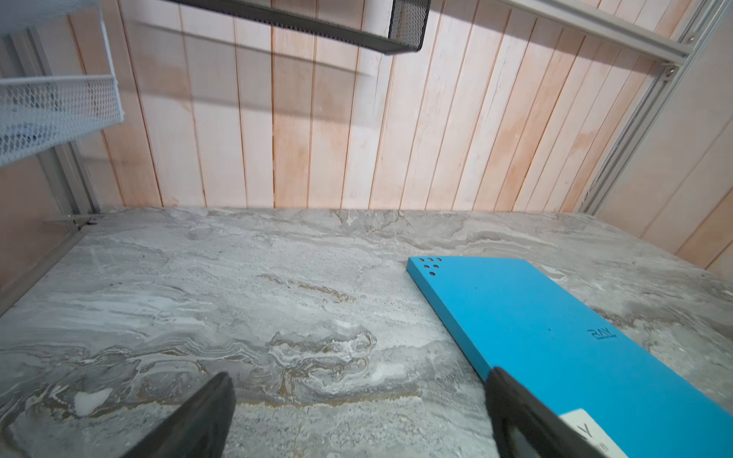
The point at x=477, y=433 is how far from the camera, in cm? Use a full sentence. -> The point at x=477, y=433 sits 20.7 centimeters from the camera.
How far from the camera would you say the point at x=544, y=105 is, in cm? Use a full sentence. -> The z-distance from the camera to the point at x=544, y=105 is 59.6 centimeters.
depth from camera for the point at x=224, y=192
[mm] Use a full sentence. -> The camera is separated from the point at x=224, y=192 by 473 millimeters.
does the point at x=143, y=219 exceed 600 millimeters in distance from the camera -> No
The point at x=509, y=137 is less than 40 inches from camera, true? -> Yes
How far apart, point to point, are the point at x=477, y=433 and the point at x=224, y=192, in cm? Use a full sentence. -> As the crow flies, the point at x=477, y=433 to the point at x=224, y=192 is 48.8 centimeters.
